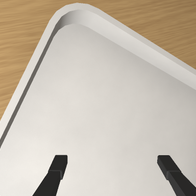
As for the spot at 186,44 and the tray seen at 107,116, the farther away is the spot at 186,44.
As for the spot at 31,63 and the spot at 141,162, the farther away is the spot at 141,162.
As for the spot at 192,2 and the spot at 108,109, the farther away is the spot at 192,2.
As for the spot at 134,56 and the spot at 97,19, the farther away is the spot at 134,56.
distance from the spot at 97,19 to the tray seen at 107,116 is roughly 4.6 inches
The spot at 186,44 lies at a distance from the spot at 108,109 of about 6.4 inches.
